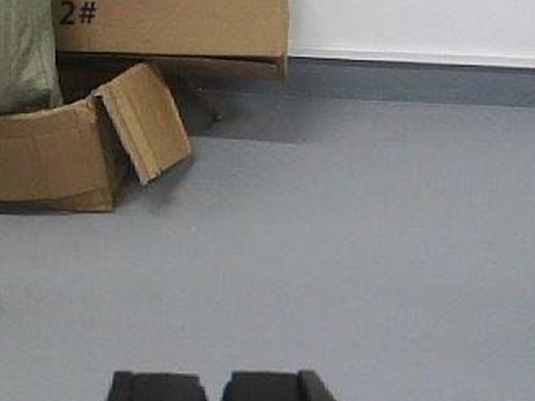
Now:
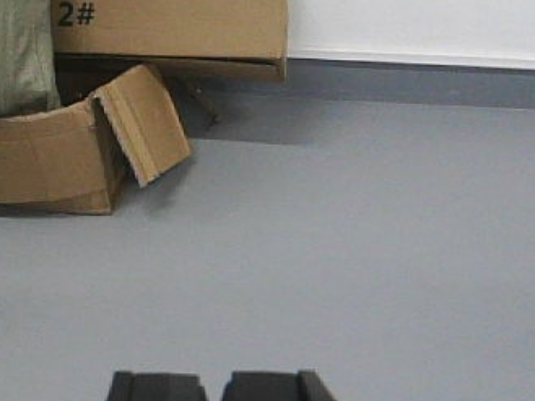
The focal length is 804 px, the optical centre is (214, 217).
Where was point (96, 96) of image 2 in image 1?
[98, 94]
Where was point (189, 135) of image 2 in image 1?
[190, 133]
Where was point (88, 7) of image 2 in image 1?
[90, 6]
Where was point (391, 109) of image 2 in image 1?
[392, 108]
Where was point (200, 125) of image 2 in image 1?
[201, 124]
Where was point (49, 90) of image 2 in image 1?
[51, 88]
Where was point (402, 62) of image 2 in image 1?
[403, 61]
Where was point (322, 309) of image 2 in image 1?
[323, 307]
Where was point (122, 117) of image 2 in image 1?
[124, 115]
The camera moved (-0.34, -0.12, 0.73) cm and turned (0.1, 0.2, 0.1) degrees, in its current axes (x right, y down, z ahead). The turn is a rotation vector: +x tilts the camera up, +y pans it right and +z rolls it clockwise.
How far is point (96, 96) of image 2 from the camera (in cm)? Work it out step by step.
In image 1: (98, 94)
Lens distortion: small
With the camera's turn undone = (98, 94) rotated by (-0.1, -0.2, -0.1) degrees = (95, 96)
Shift in x = 95 - 96 = -1 px, too small to triangulate
Depth ≈ 156.7 cm
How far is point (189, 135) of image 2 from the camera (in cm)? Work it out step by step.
In image 1: (190, 133)
Lens distortion: small
With the camera's turn undone = (190, 133) rotated by (-0.1, -0.2, -0.1) degrees = (187, 134)
Shift in x = 187 - 189 = -2 px, too small to triangulate
Depth ≈ 194.6 cm
